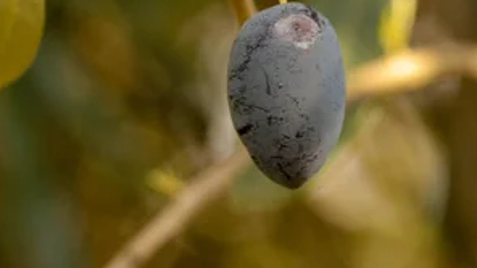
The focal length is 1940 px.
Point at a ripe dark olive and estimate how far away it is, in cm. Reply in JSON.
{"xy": [287, 91], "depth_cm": 19.1}
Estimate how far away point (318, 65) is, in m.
0.193
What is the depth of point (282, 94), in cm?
19.1
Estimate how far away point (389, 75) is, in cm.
27.6
